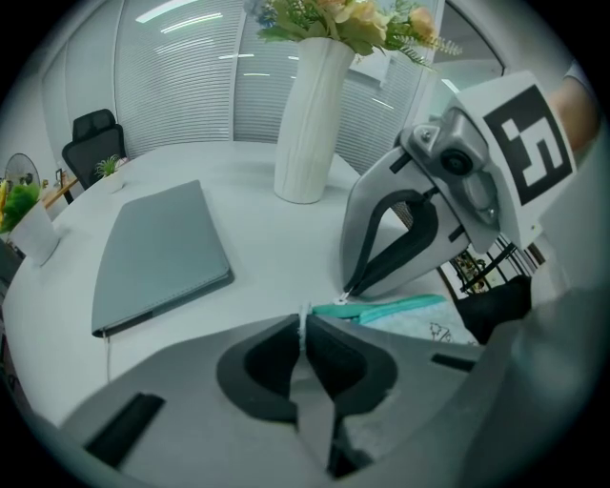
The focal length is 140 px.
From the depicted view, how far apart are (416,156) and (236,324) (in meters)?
0.17

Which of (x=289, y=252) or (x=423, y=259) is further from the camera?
(x=289, y=252)

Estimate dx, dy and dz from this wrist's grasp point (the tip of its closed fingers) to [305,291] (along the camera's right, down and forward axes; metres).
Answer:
(-0.006, -0.011, 0.015)

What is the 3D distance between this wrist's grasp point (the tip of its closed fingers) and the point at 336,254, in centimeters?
7.3

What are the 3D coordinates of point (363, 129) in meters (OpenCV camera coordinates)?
(0.374, -0.717, 0.717)

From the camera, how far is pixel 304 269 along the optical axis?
14.2 cm

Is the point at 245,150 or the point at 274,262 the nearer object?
the point at 274,262

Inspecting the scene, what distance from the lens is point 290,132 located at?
0.17 meters

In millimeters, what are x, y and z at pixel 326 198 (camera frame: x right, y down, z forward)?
(43, -84, 259)

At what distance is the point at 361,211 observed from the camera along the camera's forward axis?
0.308 ft

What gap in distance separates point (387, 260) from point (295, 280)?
80 millimetres

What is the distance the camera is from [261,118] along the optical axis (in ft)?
2.20

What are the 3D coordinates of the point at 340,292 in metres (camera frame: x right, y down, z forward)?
(0.035, 0.046, 0.130)

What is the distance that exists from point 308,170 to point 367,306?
18.7cm

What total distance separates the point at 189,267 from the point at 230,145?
634 millimetres

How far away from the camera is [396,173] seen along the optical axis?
0.08 metres

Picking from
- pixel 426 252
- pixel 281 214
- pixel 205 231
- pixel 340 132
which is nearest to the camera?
pixel 426 252

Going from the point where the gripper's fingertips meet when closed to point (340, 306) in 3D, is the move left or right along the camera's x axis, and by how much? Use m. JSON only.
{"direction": "right", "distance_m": 0.021}

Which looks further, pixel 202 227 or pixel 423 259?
pixel 202 227

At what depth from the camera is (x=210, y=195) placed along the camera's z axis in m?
0.21

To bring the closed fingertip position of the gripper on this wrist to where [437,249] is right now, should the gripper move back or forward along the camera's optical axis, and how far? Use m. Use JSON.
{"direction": "back", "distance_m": 0.029}

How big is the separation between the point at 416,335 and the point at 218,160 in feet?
1.71

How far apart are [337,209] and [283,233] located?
0.12m

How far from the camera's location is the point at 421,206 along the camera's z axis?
0.265 ft

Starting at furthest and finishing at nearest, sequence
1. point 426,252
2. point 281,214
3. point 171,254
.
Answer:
point 281,214, point 171,254, point 426,252

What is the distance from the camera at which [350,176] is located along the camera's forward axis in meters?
0.39

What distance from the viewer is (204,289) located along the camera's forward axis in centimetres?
10.3
